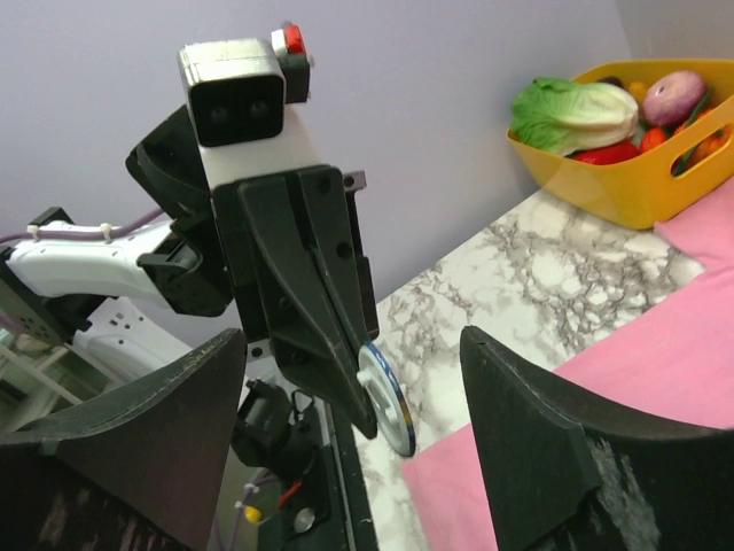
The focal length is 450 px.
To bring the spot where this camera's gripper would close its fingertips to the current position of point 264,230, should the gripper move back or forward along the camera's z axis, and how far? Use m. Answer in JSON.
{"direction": "forward", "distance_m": 0.053}

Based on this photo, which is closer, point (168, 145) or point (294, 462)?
point (168, 145)

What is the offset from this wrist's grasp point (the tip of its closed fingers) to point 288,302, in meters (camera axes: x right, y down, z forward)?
(-0.035, -0.007, 0.079)

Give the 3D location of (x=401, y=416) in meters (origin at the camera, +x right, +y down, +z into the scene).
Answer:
(0.011, 0.048, 0.156)

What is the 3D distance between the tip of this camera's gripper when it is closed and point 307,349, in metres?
0.07

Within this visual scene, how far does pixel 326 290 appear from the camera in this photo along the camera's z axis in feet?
0.67

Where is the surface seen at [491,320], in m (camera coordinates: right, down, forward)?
(0.168, 0.059, 0.623)

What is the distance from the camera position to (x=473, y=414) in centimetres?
12.8

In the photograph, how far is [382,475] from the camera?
535 mm

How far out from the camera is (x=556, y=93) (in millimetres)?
656

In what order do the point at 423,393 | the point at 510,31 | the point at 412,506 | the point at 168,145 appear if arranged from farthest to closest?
the point at 510,31
the point at 423,393
the point at 412,506
the point at 168,145

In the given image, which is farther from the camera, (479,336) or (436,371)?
(436,371)

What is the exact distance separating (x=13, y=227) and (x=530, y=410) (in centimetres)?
83.0

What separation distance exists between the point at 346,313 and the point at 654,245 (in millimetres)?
510

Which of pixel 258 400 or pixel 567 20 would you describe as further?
pixel 567 20

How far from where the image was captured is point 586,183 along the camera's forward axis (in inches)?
23.37

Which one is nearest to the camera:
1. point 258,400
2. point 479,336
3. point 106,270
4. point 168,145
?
point 479,336

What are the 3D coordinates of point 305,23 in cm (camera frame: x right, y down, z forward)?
(-9.5, -37.4, 65.8)

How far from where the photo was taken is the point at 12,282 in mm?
421

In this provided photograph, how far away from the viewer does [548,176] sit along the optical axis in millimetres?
692

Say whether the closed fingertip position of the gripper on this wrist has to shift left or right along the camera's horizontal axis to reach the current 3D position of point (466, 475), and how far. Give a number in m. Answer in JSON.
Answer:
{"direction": "right", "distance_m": 0.107}

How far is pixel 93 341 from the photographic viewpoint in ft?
1.56

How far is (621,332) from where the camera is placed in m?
0.49

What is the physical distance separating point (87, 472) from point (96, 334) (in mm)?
484

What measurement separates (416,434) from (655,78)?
23.74 inches

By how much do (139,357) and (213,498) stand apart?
1.437 ft

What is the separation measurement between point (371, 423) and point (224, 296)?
18.9cm
